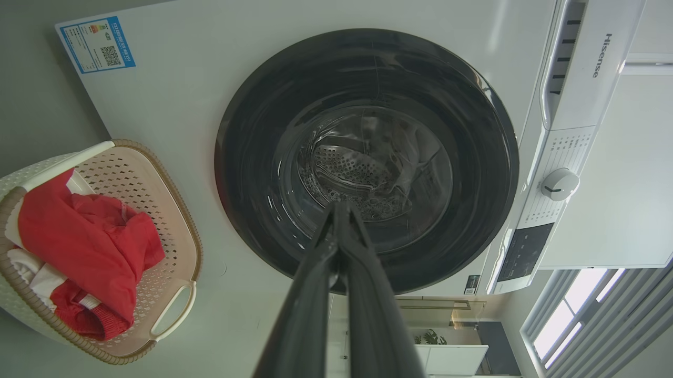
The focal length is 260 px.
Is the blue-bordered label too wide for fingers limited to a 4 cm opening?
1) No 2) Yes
2) Yes

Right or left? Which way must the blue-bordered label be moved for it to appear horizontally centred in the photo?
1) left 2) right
2) right

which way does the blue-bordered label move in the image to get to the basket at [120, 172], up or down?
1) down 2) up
1) down

